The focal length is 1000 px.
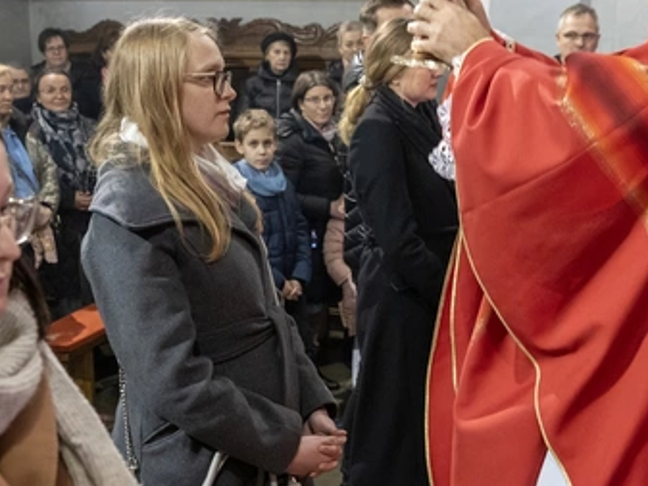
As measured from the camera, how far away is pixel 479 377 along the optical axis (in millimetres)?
1826

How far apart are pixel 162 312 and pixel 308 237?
8.62ft

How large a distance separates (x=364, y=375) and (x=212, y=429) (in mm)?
1136

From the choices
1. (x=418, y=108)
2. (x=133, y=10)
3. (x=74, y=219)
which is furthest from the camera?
(x=133, y=10)

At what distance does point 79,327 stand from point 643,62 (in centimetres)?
278

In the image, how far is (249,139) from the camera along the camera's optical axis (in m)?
4.22

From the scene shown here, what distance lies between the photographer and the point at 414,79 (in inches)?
107

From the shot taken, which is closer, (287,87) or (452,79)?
(452,79)

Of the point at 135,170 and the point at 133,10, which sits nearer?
the point at 135,170

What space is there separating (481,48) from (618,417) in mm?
675

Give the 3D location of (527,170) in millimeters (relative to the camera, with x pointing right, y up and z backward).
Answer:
(337, 121, -1636)

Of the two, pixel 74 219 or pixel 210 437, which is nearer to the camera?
pixel 210 437

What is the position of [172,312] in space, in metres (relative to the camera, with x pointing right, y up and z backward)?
(-0.26, -0.12, -1.69)

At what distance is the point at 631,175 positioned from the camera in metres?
1.62

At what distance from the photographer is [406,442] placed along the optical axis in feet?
9.19

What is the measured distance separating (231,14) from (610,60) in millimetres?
6038

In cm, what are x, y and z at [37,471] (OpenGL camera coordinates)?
(-30, -24, -108)

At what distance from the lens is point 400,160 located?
266 centimetres

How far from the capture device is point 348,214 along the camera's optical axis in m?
3.14

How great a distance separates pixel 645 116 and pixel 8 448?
1101 mm

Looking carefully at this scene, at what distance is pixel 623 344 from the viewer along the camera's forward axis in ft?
5.42

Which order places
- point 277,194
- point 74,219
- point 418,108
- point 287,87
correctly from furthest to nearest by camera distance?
1. point 287,87
2. point 74,219
3. point 277,194
4. point 418,108

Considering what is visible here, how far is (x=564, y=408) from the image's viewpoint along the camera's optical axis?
1.66 m
